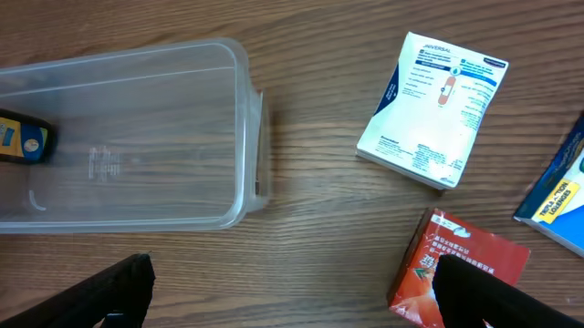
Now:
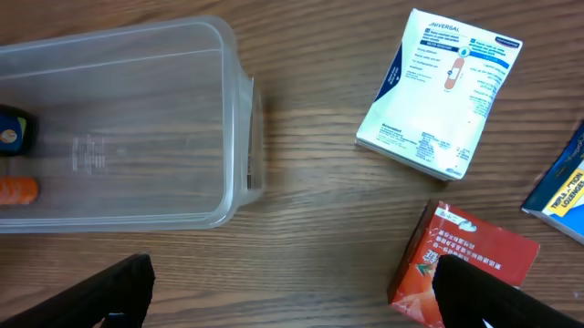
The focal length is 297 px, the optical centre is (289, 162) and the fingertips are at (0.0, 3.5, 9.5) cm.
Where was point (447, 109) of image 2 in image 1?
[441, 123]
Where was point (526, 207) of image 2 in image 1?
[518, 215]
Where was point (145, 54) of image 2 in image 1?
[163, 71]
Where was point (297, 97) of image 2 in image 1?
[301, 111]
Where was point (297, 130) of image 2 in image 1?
[302, 142]
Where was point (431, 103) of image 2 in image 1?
[426, 117]
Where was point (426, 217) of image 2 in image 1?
[423, 224]
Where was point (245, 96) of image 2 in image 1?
[254, 110]
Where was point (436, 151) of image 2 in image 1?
[431, 161]
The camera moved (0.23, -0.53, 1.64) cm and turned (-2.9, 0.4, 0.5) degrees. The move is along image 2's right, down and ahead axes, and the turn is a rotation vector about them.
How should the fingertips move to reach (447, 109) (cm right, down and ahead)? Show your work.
Match in image 1: (441, 123)
Lens distortion: small
Corrected for the turn = (441, 123) rotated by (2.9, -0.4, -0.5) degrees = (439, 106)
Shift in x = 439 - 447 = -8 px, too small to triangulate
Estimated depth ~ 21.0 cm
Right of the camera = (x - centre x) * depth / focal length = (447 - 289) * 21.0 / 297 = 11.2 cm
Down from the camera = (y - centre y) * depth / focal length = (109 - 162) * 21.0 / 297 = -3.7 cm
Offset = (right, down, depth) - fingertips = (11.2, -3.7, 21.0) - (0.0, 3.5, 9.5) = (11.2, -7.2, 11.5) cm
Between the fingers? no
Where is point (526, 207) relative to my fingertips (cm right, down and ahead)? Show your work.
Match in image 1: (518, 215)
Lens distortion: small
Corrected for the turn = (518, 215) rotated by (2.9, -0.4, -0.5) degrees = (513, 197)
Shift in x = 513 - 526 = -13 px
Pixels from centre = 513 - 289 = 224 px
Depth = (focal length * move right - pixels from centre * move ahead) / shift = (297 * 0.23 - 224 * 1.64) / (-13) = (68.31 - 367.36) / (-13) = -299.05 / (-13) = 23.0 cm
Right of the camera ~ 18.6 cm
Down from the camera ~ 3.5 cm
Offset = (right, down, depth) - fingertips = (18.6, 3.5, 23.0) - (0.0, 3.5, 9.5) = (18.6, 0.0, 13.5) cm
Between the fingers? no
